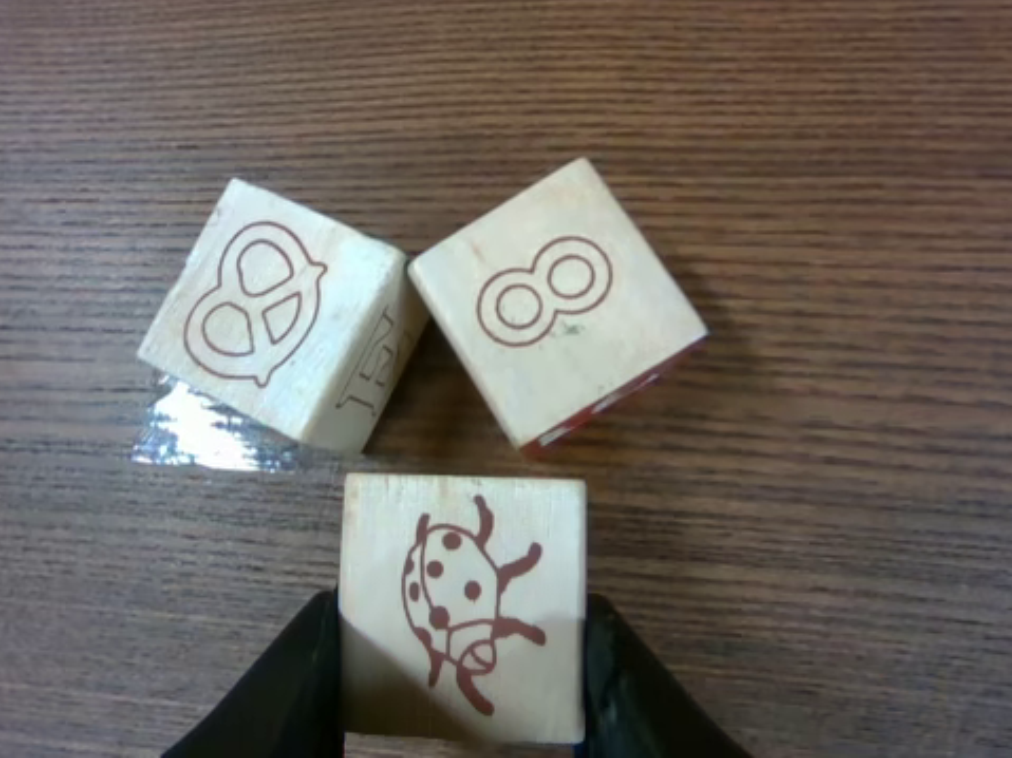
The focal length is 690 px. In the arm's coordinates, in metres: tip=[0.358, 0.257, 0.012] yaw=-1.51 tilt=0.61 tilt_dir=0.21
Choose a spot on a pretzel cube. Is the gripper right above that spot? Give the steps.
Pretzel cube: pixel (277, 311)
Where the gripper would land: (461, 628)
Error right in the image ≈ -0.025 m
Error up in the image ≈ 0.044 m
Image right, in the arm's axes = (cos(yaw), sin(yaw)) = (cos(-1.51), sin(-1.51)) = (0.061, -0.998)
Image up, in the arm's axes = (-sin(yaw), cos(yaw)) = (0.998, 0.061)
Move = error right × image right + error up × image up = -0.025 × (0.061, -0.998) + 0.044 × (0.998, 0.061) = (0.042, 0.028) m
New position = tip + move = (0.358, 0.257) + (0.042, 0.028) = (0.400, 0.285) m
Distance to move = √(0.042² + 0.028²) = 0.050 m
Lined up (within 0.02 m)? 0.050 ≥ 0.02, so no
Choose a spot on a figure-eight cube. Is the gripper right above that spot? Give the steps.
Figure-eight cube: pixel (556, 298)
Where the gripper would land: (461, 628)
Error right in the image ≈ 0.014 m
Error up in the image ≈ 0.044 m
Image right, in the arm's axes = (cos(yaw), sin(yaw)) = (cos(-1.51), sin(-1.51)) = (0.061, -0.998)
Image up, in the arm's axes = (-sin(yaw), cos(yaw)) = (0.998, 0.061)
Move = error right × image right + error up × image up = 0.014 × (0.061, -0.998) + 0.044 × (0.998, 0.061) = (0.045, -0.011) m
New position = tip + move = (0.358, 0.257) + (0.045, -0.011) = (0.403, 0.246) m
Distance to move = √(0.045² + (-0.011)²) = 0.046 m
Lined up (within 0.02 m)? 0.046 ≥ 0.02, so no
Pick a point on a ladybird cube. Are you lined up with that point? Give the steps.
Ladybird cube: pixel (467, 579)
Where the gripper would land: (461, 628)
Error right in the image ≈ 0.002 m
Error up in the image ≈ 0.008 m
Image right, in the arm's axes = (cos(yaw), sin(yaw)) = (cos(-1.51), sin(-1.51)) = (0.061, -0.998)
Image up, in the arm's axes = (-sin(yaw), cos(yaw)) = (0.998, 0.061)
Move = error right × image right + error up × image up = 0.002 × (0.061, -0.998) + 0.008 × (0.998, 0.061) = (0.008, -0.002) m
New position = tip + move = (0.358, 0.257) + (0.008, -0.002) = (0.366, 0.255) m
Distance to move = √(0.008² + (-0.002)²) = 0.008 m
Lined up (within 0.02 m)? 0.008 < 0.02, so yes
